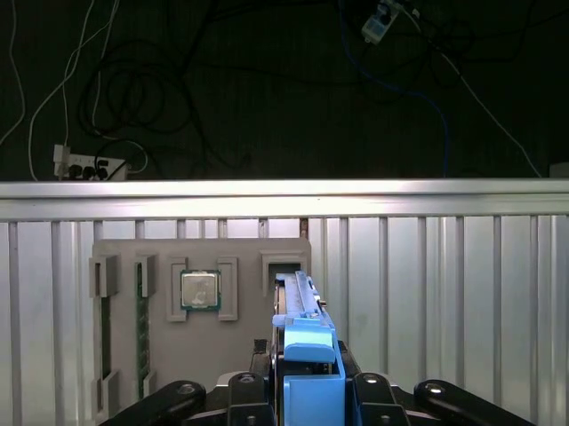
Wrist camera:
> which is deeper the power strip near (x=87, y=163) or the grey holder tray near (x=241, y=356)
the power strip
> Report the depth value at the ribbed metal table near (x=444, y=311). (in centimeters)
35.6 cm
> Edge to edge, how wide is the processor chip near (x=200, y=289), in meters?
0.035 m
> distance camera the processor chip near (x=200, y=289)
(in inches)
12.6 in
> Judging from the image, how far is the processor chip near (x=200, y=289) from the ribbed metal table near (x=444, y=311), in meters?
0.244 m
